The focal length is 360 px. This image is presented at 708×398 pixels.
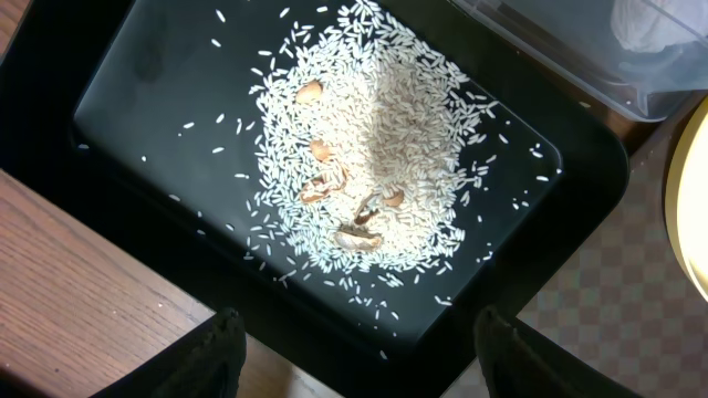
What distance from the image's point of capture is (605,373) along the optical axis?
227 mm

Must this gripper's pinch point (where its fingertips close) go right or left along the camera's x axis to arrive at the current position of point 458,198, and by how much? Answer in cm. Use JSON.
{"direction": "right", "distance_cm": 5.9}

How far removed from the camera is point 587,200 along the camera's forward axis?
0.183 metres

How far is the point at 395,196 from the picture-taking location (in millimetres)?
206

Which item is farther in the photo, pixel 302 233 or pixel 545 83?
pixel 302 233

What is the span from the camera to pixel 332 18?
19.1cm

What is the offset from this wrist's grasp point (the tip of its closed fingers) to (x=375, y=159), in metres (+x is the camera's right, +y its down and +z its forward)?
(0.011, -0.056, 0.107)

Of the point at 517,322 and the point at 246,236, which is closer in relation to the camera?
the point at 517,322

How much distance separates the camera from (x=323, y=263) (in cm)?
21.9

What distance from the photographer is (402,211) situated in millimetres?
208

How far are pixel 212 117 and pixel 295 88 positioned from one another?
0.166 feet

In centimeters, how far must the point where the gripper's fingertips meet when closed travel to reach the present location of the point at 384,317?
13.7

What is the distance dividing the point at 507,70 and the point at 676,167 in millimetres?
110

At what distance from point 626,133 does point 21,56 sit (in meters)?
0.309

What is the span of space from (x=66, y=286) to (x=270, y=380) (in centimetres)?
14.6

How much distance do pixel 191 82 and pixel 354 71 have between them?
9.2cm

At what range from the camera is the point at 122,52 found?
199mm

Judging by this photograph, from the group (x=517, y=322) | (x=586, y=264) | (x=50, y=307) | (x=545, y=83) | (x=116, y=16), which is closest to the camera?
(x=517, y=322)

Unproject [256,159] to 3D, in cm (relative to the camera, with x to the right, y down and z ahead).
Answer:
(-5.8, -2.3, 20.7)

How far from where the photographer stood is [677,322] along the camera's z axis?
0.218 m

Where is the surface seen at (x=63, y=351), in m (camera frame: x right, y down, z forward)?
(-0.199, 0.103, 0.240)

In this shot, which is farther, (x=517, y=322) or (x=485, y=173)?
(x=485, y=173)

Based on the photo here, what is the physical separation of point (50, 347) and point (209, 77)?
0.700 feet

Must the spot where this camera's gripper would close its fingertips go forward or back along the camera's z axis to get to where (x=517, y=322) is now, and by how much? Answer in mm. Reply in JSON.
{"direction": "back", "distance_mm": 17}

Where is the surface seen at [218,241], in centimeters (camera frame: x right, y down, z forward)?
(-8.4, 2.6, 21.8)

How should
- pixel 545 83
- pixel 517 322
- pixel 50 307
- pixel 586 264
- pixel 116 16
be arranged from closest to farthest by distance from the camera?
pixel 517 322 → pixel 545 83 → pixel 116 16 → pixel 586 264 → pixel 50 307

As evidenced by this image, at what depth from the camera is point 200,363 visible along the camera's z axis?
0.075 metres
